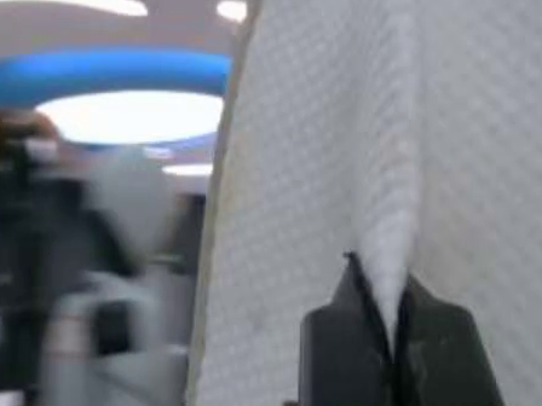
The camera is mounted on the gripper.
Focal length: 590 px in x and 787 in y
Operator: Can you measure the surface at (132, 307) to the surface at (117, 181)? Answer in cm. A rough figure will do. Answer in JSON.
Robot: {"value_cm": 27}
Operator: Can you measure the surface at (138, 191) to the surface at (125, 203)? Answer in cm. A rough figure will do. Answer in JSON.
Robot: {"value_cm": 3}
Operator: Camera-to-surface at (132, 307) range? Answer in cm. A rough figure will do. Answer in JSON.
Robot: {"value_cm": 103}
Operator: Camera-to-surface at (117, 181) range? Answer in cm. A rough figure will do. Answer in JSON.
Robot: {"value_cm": 123}
